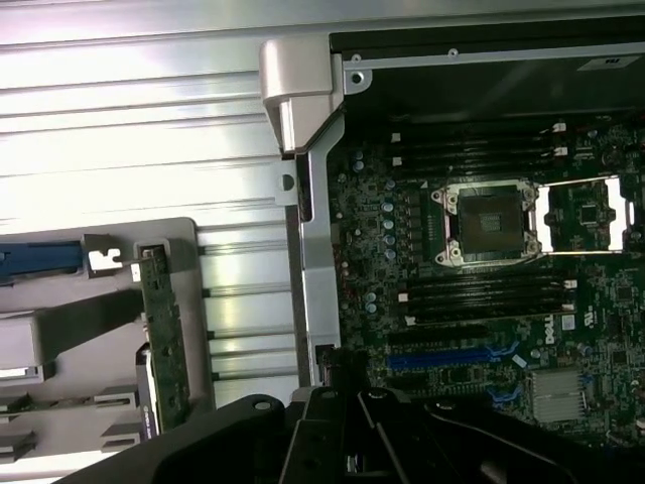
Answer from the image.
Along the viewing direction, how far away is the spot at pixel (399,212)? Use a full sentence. The camera sees the spot at pixel (399,212) at a depth of 0.349 m.
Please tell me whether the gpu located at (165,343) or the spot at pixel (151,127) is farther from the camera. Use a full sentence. Comparing how far the gpu located at (165,343) and the spot at pixel (151,127) are from the camera, the farther is the spot at pixel (151,127).
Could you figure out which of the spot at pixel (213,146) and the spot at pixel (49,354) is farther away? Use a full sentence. Of the pair the spot at pixel (213,146) and the spot at pixel (49,354), the one farther out is the spot at pixel (213,146).
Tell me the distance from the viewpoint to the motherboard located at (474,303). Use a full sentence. From the lens, the motherboard located at (474,303) is about 0.352 m away.
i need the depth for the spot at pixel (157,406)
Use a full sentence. From the viewpoint of this photo, the spot at pixel (157,406) is 0.290 m away.
